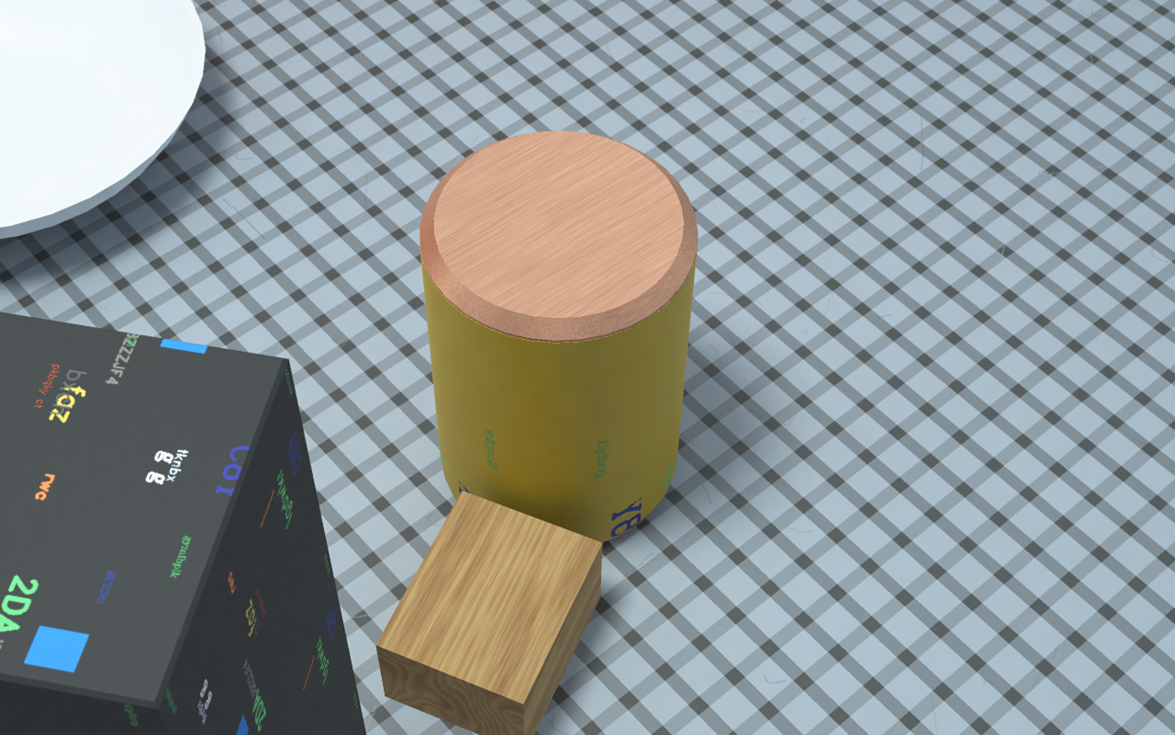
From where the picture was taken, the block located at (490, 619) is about 47.4 centimetres away.
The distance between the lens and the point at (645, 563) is 52.1 centimetres.
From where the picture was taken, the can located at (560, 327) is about 43.7 centimetres away.
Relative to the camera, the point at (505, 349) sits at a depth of 44.4 centimetres.
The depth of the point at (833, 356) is 56.9 centimetres.
